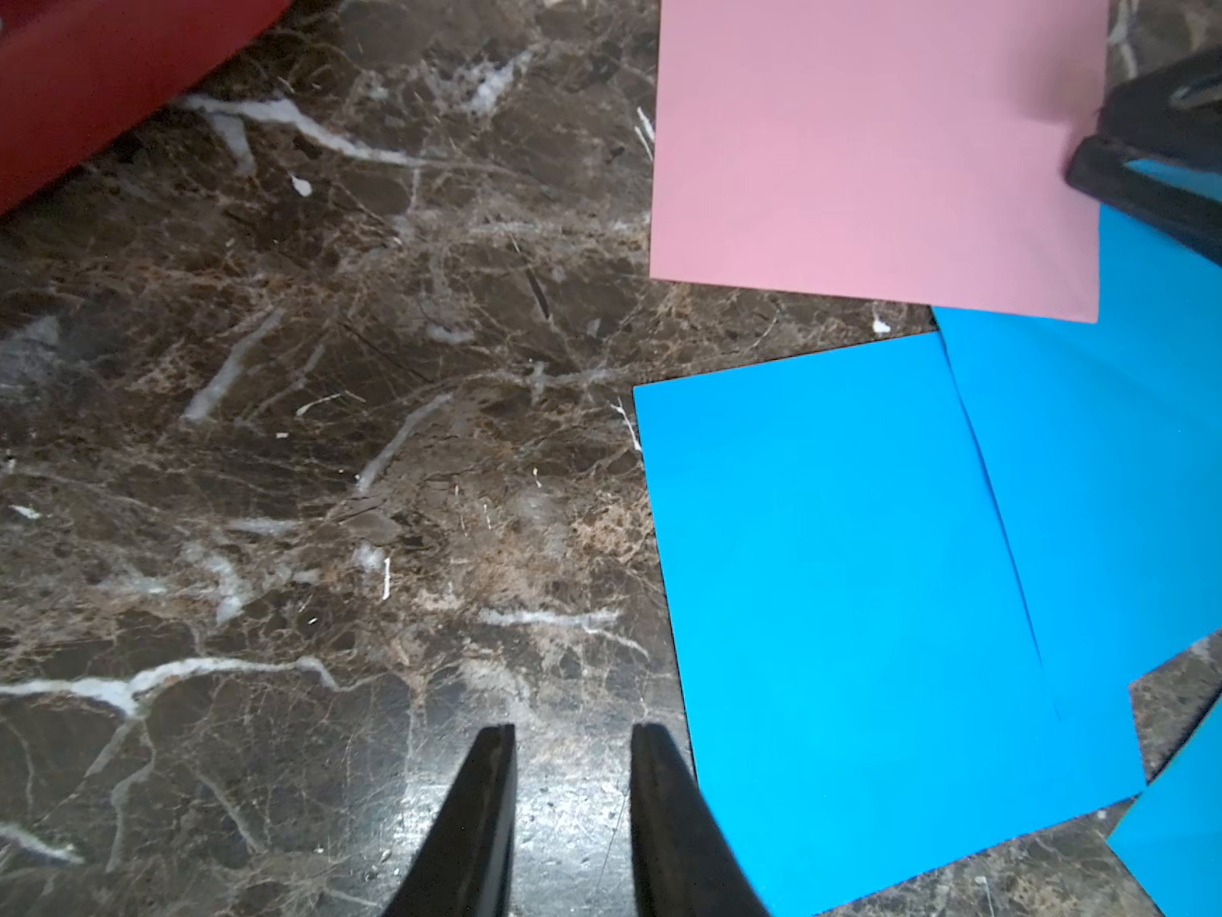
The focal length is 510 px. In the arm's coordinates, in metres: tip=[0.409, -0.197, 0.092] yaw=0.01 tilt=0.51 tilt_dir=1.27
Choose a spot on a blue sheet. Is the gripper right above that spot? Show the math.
Blue sheet: pixel (1139, 418)
Going straight down, the gripper lands at: (532, 622)
Gap right in the image: about 0.253 m
Gap up in the image: about 0.066 m
Image right, in the arm's axes = (cos(yaw), sin(yaw)) = (cos(0.01), sin(0.01)) = (1.000, 0.010)
Image up, in the arm's axes = (-sin(yaw), cos(yaw)) = (-0.010, 1.000)
Move = gap right * image right + gap up * image up = 0.253 * (1.000, 0.010) + 0.066 * (-0.010, 1.000) = (0.252, 0.069) m
Goal = tip + move = (0.409, -0.197) + (0.252, 0.069) = (0.661, -0.128) m
Length of the move = sqrt(0.252^2 + 0.069^2) = 0.261 m
Lined up (within 0.02 m)? 0.261 >= 0.02, so no
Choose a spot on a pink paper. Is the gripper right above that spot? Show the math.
Pink paper: pixel (870, 131)
Going straight down, the gripper lands at: (532, 622)
Gap right in the image: about 0.127 m
Gap up in the image: about 0.166 m
Image right, in the arm's axes = (cos(yaw), sin(yaw)) = (cos(0.01), sin(0.01)) = (1.000, 0.010)
Image up, in the arm's axes = (-sin(yaw), cos(yaw)) = (-0.010, 1.000)
Move = gap right * image right + gap up * image up = 0.127 * (1.000, 0.010) + 0.166 * (-0.010, 1.000) = (0.125, 0.167) m
Goal = tip + move = (0.409, -0.197) + (0.125, 0.167) = (0.534, -0.030) m
Length of the move = sqrt(0.125^2 + 0.167^2) = 0.209 m
Lined up (within 0.02 m)? 0.209 >= 0.02, so no
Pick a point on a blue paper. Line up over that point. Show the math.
Blue paper: pixel (885, 746)
Going straight down, the gripper lands at: (532, 622)
Gap right in the image: about 0.134 m
Gap up in the image: about -0.051 m
Image right, in the arm's axes = (cos(yaw), sin(yaw)) = (cos(0.01), sin(0.01)) = (1.000, 0.010)
Image up, in the arm's axes = (-sin(yaw), cos(yaw)) = (-0.010, 1.000)
Move = gap right * image right + gap up * image up = 0.134 * (1.000, 0.010) + (-0.051) * (-0.010, 1.000) = (0.135, -0.050) m
Goal = tip + move = (0.409, -0.197) + (0.135, -0.050) = (0.544, -0.247) m
Length of the move = sqrt(0.135^2 + (-0.050)^2) = 0.144 m
Lined up before the move (within 0.02 m)? 0.144 >= 0.02, so no
